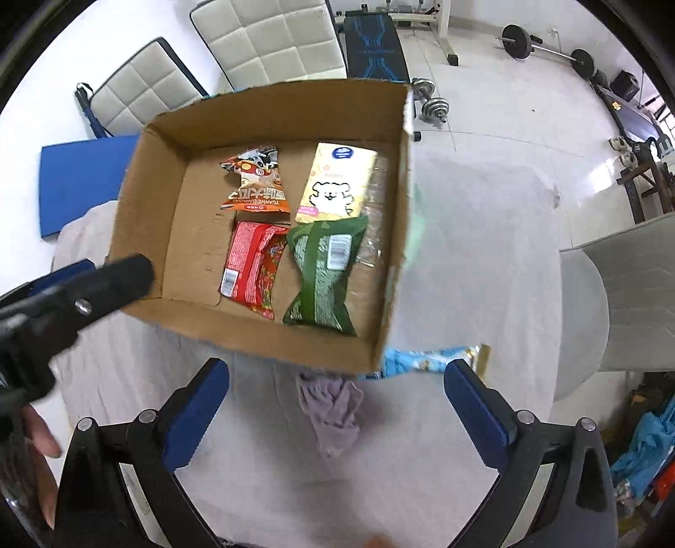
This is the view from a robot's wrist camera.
From where the camera stands, is the green packet at (325,274) or the light blue packet at (426,358) closer? the green packet
Tell which is farther away: the crumpled purple cloth at (333,411) or the cardboard box at (270,333). the crumpled purple cloth
Estimate the distance between the camera and the orange snack bag at (255,186). 0.275 metres
So how far away from us is the spot at pixel (343,81) in this picture? 0.186 metres
distance from camera to the yellow tissue pack at (336,184)? 0.246 metres
Is it the spot at pixel (493,279) or the spot at pixel (417,78) that's farther from the camera? the spot at pixel (417,78)
From where the camera sits, does the spot at pixel (426,328) lie nearer than the spot at pixel (503,143)? yes
